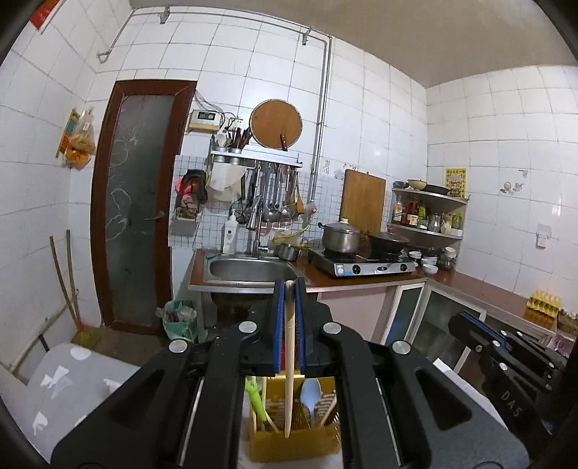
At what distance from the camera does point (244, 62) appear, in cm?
That's 125.4 centimeters.

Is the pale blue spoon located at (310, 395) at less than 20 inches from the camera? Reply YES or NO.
YES.

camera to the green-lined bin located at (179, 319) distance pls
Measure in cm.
Roughly 111.1 centimeters.

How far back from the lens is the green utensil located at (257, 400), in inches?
It's about 9.2 inches away.

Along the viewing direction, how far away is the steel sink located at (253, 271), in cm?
Close to 116.0 centimeters.

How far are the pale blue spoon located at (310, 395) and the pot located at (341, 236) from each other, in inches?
The distance is about 42.4 inches.

